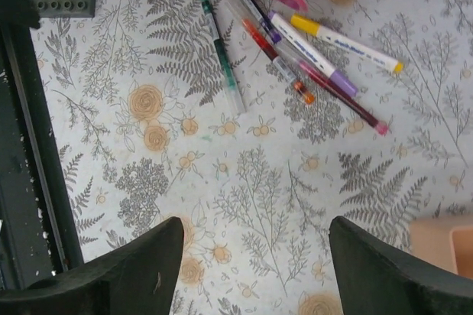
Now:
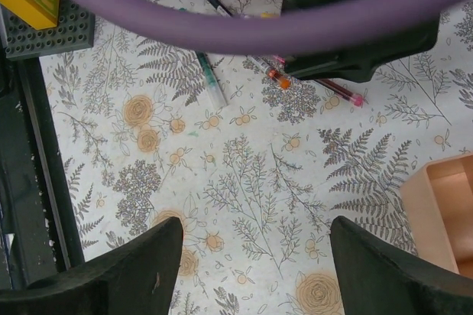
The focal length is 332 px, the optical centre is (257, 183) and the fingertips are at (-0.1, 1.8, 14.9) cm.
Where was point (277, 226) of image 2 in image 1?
[286, 245]
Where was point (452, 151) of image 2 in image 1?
[465, 193]
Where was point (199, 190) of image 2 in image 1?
[209, 199]
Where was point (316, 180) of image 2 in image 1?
[330, 204]
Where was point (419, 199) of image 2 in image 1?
[432, 243]
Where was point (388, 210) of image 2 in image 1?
[395, 243]
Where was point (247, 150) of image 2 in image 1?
[263, 164]
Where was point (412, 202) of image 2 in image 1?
[421, 241]
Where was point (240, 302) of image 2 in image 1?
[243, 314]
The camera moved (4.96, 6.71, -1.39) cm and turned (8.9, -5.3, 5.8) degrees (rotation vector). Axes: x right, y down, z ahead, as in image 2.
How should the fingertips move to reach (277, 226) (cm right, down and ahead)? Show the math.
Match in image 1: (286, 245)
Lens distortion: small
With the camera's turn undone = (286, 245) rotated by (-8.9, 5.3, -5.8) degrees = (328, 297)
Disparity in y = 297 - 226 = 71 px
Pixels from centre = 297 - 183 = 114 px
Depth = (focal length * move down - pixels from centre * move ahead) / disparity = (332 * 6.71 - 114 * (-1.39)) / 71 = (2227.72 - (-158.46)) / 71 = 2386.18 / 71 = 33.6 cm
Right of the camera = (x - centre x) * depth / focal length = (277 - 257) * 33.6 / 332 = 2.0 cm
Down from the camera = (y - centre y) * depth / focal length = (226 - 183) * 33.6 / 332 = 4.4 cm
Offset = (right, down, depth) - fingertips = (2.0, 4.4, 33.6) - (-0.1, 1.8, 14.9) = (2.1, 2.6, 18.7) cm
If I closed now, would that point be between the fingertips? no
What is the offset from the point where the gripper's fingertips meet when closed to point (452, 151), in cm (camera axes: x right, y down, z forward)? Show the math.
Match in image 1: (465, 193)
Lens distortion: small
With the camera's turn undone = (465, 193) rotated by (-8.9, 5.3, -5.8) degrees = (516, 223)
Disparity in y = 223 - 151 = 72 px
Pixels from centre = 223 - 183 = 40 px
Depth = (focal length * move down - pixels from centre * move ahead) / disparity = (332 * 6.71 - 40 * (-1.39)) / 72 = (2227.72 - (-55.6)) / 72 = 2283.32 / 72 = 31.7 cm
Right of the camera: about 18.8 cm
Down from the camera: about -3.1 cm
Offset = (right, down, depth) - fingertips = (18.8, -3.1, 31.7) - (-0.1, 1.8, 14.9) = (18.9, -4.9, 16.8) cm
If I closed now, would that point be between the fingertips? no
